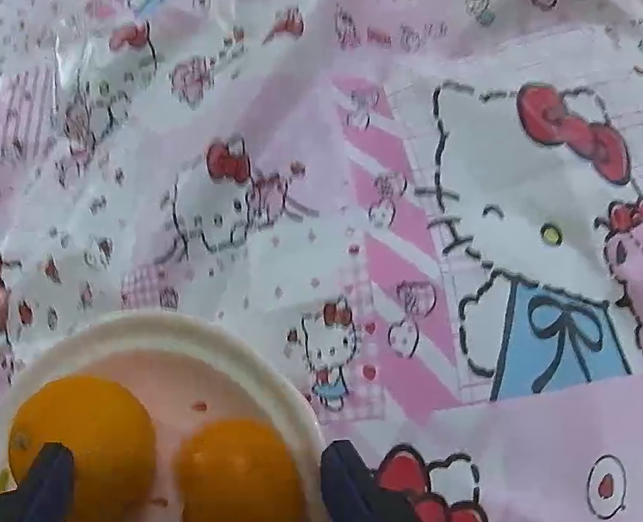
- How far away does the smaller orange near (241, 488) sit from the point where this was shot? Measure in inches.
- 5.0 in
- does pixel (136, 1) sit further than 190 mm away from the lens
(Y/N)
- Y
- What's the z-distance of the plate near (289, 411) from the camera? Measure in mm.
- 141 mm
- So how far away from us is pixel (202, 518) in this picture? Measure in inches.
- 5.0 in
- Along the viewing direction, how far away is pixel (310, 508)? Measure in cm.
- 12.8 cm
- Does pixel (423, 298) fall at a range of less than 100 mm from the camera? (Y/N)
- N
